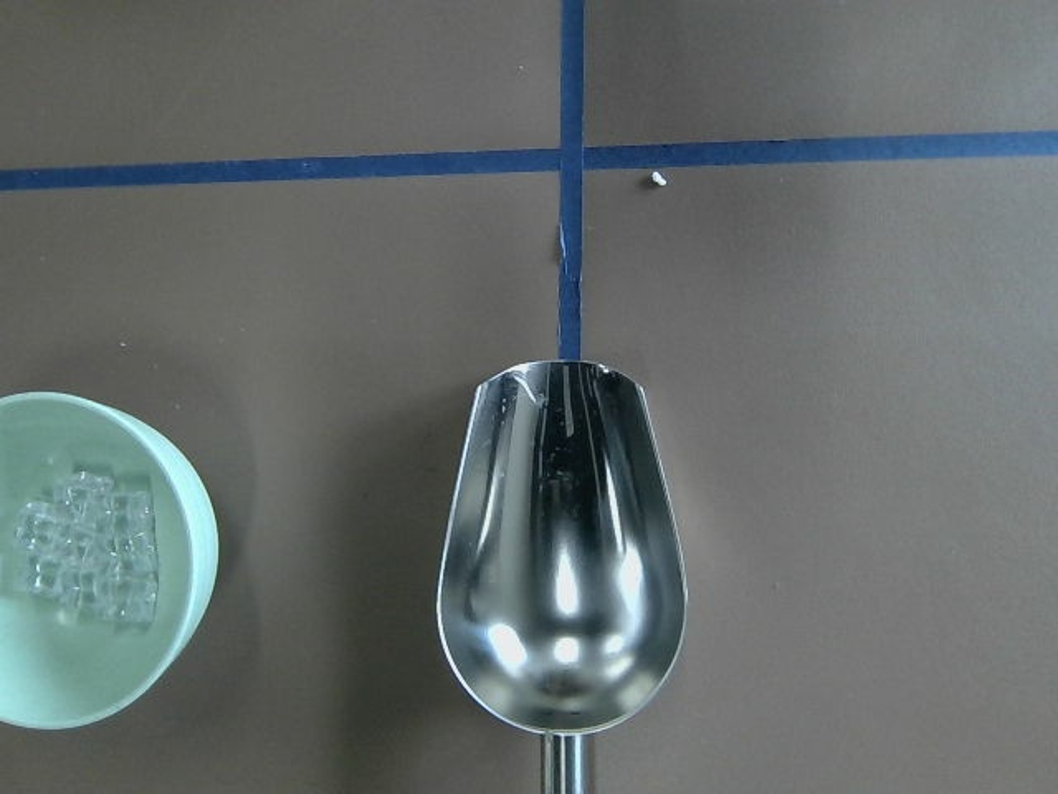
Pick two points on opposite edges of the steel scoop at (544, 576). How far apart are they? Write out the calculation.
Physical span ≈ 9.9 cm
Endpoints: (438, 576), (685, 576)
Apparent span = 685 - 438 = 247 px
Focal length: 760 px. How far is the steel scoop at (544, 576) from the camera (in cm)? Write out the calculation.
Distance = focal length × physical span / apparent span = 760 × 9.9 / 247 = 30.5 cm
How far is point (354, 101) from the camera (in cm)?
35.1
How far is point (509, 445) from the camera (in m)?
0.323
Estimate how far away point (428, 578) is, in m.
0.346
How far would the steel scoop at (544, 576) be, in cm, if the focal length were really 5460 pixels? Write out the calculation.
Distance = focal length × physical span / apparent span = 5460 × 9.9 / 247 = 218.8 cm
